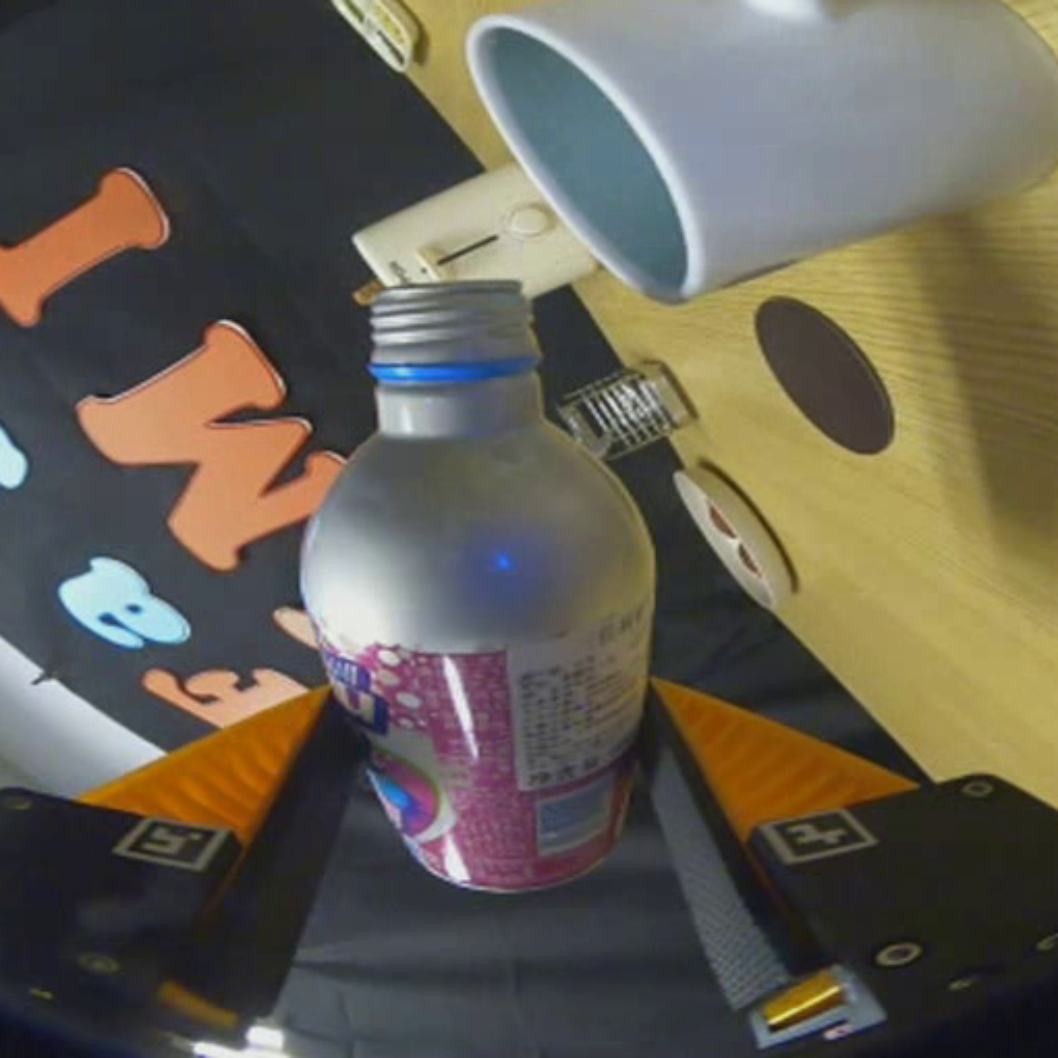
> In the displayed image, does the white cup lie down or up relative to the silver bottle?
up
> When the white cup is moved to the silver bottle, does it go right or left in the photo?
left
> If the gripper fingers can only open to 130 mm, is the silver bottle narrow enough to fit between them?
yes
